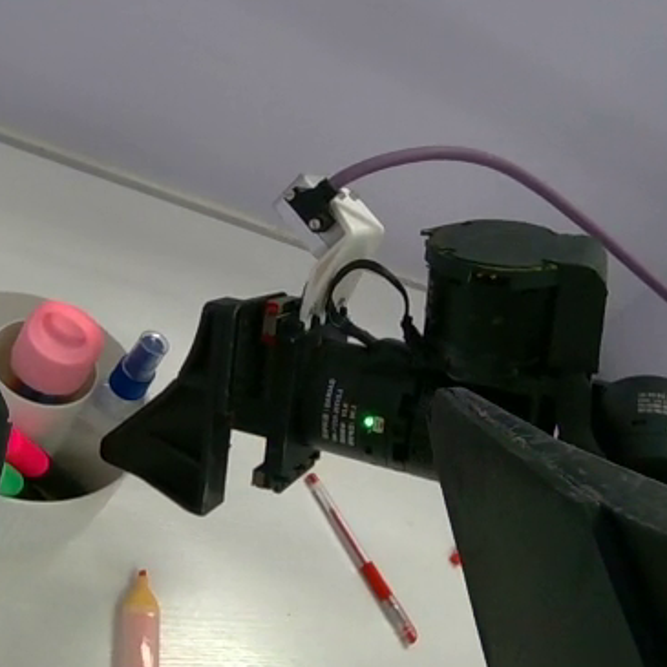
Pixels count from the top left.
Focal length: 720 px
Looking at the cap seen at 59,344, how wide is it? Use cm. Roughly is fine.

Approximately 4 cm

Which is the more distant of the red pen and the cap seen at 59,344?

The red pen

